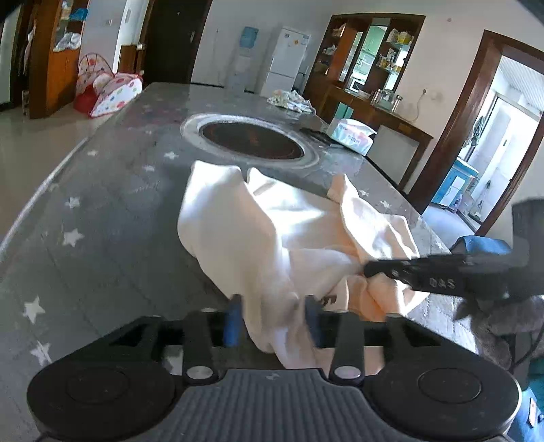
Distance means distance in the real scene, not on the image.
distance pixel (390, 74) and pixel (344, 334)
11.2 feet
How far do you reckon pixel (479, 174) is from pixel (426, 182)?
6.2 feet
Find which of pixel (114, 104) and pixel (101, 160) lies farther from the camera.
pixel (114, 104)
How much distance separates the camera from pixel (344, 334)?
0.3 feet
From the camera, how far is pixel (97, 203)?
0.8 feet
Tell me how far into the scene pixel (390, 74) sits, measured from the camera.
7.9 feet
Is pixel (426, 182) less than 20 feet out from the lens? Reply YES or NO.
YES
